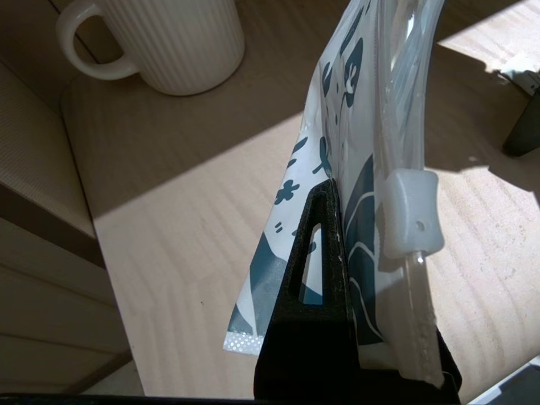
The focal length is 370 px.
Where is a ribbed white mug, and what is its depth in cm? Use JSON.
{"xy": [174, 40], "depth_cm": 24.8}
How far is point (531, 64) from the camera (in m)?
0.27
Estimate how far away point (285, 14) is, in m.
0.33
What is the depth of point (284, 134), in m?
0.27
